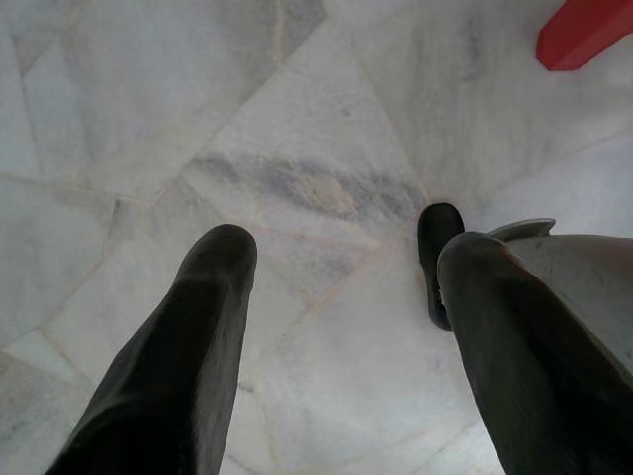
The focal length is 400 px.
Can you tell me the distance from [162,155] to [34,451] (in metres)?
0.602

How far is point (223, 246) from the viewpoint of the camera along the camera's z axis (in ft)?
0.302

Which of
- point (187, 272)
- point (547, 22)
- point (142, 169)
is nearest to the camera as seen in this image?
point (187, 272)

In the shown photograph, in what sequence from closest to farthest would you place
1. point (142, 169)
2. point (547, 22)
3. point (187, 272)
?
1. point (187, 272)
2. point (547, 22)
3. point (142, 169)

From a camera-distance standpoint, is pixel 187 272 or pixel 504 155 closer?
pixel 187 272

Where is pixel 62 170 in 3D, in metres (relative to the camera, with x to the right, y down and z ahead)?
(-0.455, -0.119, 0.710)

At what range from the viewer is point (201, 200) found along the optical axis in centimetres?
67.6

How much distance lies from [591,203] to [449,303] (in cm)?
63.3

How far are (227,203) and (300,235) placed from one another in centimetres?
13.2

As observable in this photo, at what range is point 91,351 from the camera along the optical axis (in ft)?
2.360

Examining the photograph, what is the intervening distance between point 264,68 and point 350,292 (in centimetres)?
38.8

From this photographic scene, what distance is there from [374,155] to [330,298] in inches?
9.37

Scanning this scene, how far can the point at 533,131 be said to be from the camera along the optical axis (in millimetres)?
606

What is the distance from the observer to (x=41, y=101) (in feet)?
2.334

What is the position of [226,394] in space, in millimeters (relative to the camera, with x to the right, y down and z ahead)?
(-17, 29, 75)

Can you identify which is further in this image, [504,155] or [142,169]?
[142,169]

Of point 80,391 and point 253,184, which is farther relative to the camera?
point 80,391

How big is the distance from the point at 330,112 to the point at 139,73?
0.336 meters

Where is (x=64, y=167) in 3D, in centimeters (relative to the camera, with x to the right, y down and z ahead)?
(-45.1, -12.4, 71.0)

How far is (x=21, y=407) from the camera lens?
0.746 m

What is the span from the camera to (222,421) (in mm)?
72

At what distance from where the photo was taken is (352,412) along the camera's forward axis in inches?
25.90

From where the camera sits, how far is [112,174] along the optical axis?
2.289 feet
